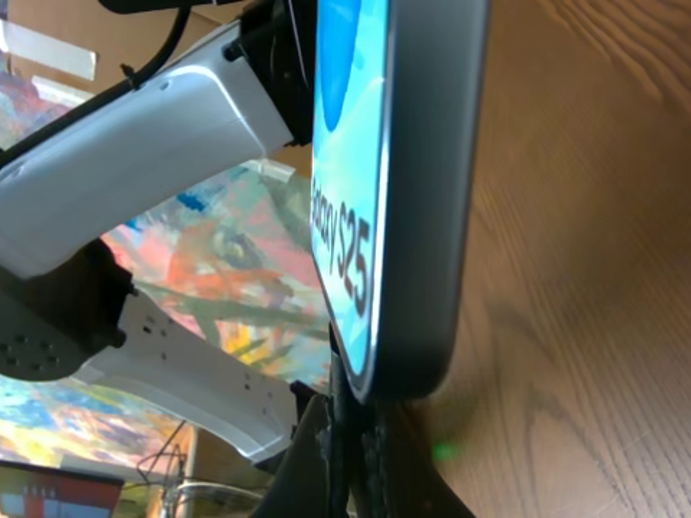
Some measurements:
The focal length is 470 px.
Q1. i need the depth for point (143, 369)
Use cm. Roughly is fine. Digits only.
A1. 33

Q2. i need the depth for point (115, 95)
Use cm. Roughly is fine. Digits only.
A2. 24

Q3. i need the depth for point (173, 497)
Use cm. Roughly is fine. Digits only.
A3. 147

